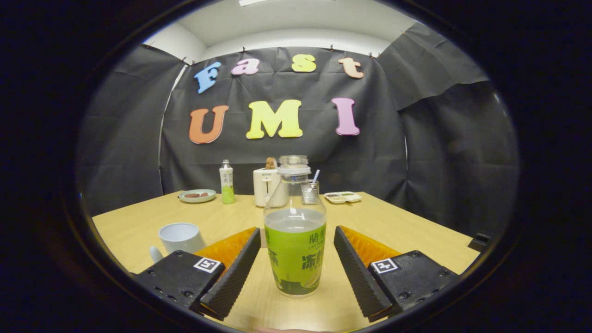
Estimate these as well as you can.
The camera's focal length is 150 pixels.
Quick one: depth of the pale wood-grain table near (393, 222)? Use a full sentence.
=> Relative to the camera, the pale wood-grain table near (393, 222) sits at a depth of 35.7 centimeters.
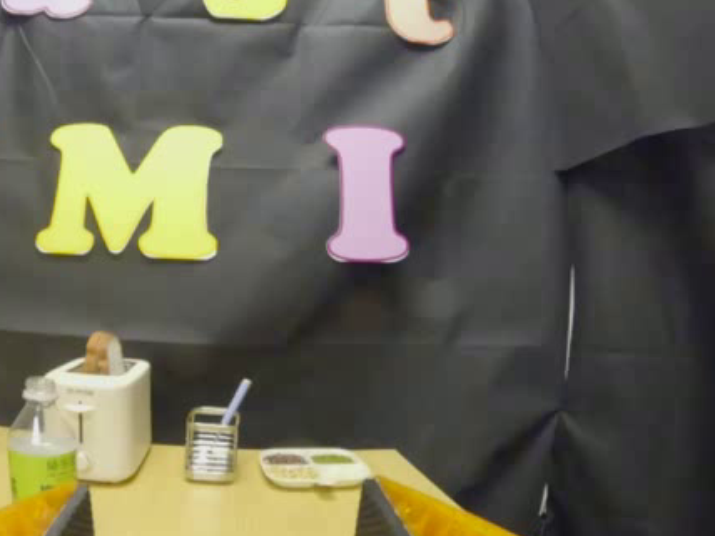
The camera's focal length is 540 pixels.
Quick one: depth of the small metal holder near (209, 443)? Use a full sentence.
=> Relative to the camera, the small metal holder near (209, 443) sits at a depth of 71.2 centimeters.
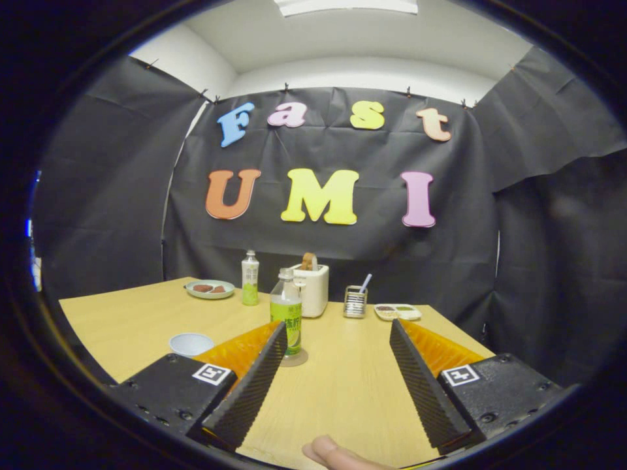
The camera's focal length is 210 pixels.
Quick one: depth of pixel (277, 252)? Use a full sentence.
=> Relative to the camera, pixel (277, 252) sits at a depth of 95.1 centimeters.
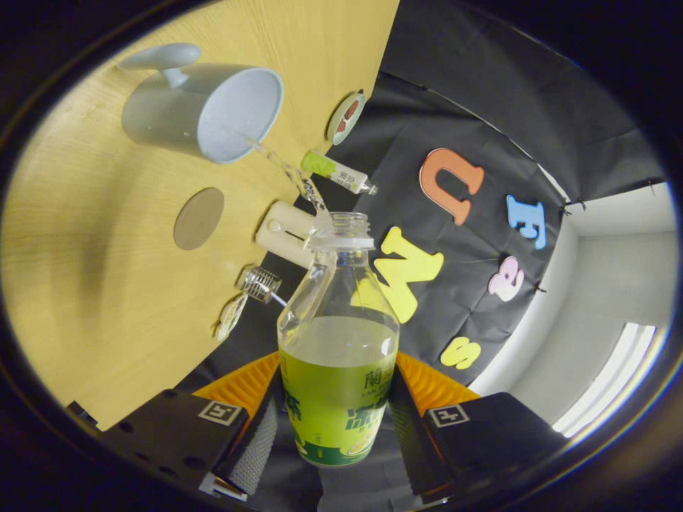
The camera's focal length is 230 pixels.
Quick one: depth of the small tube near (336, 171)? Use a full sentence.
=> Relative to the camera, the small tube near (336, 171) sits at a depth of 56.2 centimeters.
